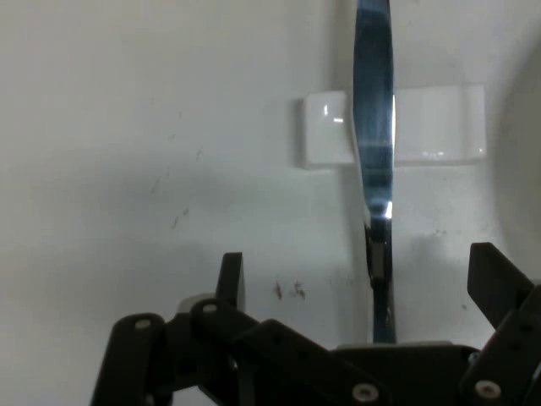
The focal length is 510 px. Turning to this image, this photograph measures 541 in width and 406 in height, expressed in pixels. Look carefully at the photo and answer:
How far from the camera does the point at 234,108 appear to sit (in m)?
0.237

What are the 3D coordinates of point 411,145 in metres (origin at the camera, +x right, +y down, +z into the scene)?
(0.058, -0.023, 0.211)

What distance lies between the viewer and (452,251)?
0.223m

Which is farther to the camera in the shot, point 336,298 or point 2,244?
point 2,244

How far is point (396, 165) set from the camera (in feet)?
0.719

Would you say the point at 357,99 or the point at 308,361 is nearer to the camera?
the point at 308,361

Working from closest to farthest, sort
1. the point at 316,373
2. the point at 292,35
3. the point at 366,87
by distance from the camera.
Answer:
the point at 316,373
the point at 366,87
the point at 292,35

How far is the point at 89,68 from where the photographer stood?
0.245m

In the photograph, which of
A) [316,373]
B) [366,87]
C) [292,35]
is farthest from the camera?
[292,35]

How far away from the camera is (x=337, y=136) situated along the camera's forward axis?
8.48 inches

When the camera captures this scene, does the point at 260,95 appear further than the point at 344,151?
Yes

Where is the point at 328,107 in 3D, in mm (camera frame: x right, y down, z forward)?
(24, -40, 216)

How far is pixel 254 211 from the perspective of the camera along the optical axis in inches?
9.23

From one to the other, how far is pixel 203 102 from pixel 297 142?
48mm

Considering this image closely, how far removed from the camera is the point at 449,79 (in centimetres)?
22.5

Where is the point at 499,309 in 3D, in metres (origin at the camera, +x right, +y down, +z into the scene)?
(0.069, 0.033, 0.157)

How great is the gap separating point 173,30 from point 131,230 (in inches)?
3.77

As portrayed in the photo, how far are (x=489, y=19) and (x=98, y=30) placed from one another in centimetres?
17.8

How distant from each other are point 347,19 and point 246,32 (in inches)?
1.82

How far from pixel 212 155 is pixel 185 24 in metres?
0.062

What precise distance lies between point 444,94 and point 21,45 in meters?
0.198

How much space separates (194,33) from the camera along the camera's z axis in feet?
0.786

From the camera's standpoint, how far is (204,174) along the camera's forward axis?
0.238 m
